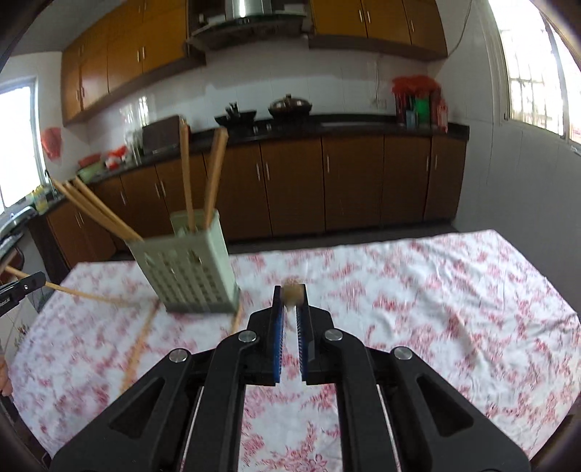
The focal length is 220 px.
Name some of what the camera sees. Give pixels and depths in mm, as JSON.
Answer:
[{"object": "table", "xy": [453, 290], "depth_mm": 304}]

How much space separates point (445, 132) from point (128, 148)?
9.300 ft

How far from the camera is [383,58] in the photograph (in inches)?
55.56

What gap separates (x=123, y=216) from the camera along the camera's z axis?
4.999ft

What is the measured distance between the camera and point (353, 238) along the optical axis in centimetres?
160.2

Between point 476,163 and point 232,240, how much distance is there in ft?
6.53

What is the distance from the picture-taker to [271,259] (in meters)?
0.43

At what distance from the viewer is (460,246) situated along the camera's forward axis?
404mm

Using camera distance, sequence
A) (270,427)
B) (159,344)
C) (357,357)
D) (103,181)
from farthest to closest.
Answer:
1. (103,181)
2. (159,344)
3. (270,427)
4. (357,357)

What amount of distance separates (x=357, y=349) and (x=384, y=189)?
1.58 meters

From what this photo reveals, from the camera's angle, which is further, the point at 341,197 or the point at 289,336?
the point at 341,197

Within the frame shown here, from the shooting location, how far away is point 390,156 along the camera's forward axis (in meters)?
1.34

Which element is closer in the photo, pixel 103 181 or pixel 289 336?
pixel 289 336

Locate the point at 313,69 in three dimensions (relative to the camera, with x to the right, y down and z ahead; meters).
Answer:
(0.197, -1.404, 1.512)

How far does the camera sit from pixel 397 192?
57.93 inches

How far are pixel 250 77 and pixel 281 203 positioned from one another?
1156 millimetres

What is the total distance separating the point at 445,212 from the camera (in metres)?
1.55

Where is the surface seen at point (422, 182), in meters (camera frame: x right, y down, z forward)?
(0.979, -0.399, 1.424)
